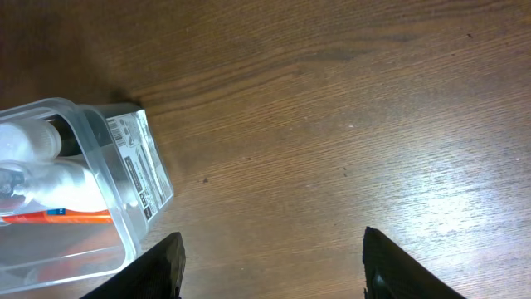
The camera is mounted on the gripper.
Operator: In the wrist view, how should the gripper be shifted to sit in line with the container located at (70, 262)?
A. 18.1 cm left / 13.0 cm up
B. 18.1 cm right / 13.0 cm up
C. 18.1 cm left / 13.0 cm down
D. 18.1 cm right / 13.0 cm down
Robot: C. 18.1 cm left / 13.0 cm down
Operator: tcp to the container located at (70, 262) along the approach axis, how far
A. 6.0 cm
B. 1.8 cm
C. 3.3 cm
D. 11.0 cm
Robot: D. 11.0 cm
